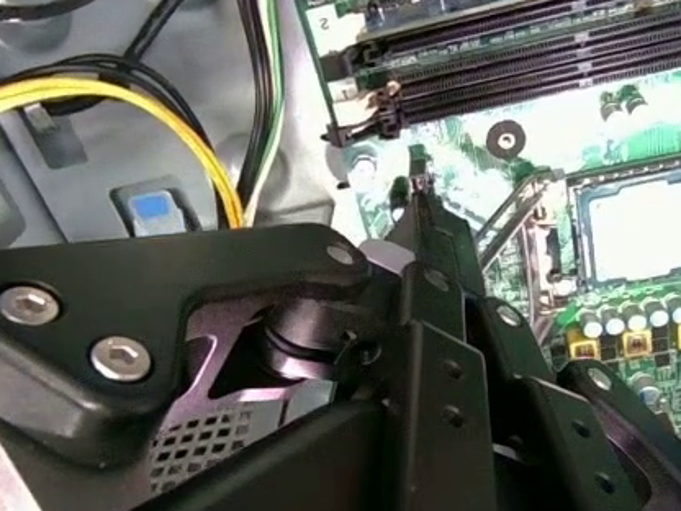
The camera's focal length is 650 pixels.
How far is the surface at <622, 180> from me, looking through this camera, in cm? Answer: The depth is 19.2 centimeters.
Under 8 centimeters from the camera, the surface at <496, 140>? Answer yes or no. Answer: No.
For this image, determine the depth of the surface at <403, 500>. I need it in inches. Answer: The depth is 2.6 inches.
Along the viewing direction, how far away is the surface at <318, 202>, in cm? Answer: Its depth is about 22.1 centimeters.
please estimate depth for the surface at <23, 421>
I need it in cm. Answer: It's about 7.1 centimeters away.
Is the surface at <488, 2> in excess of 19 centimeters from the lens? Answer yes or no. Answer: No.
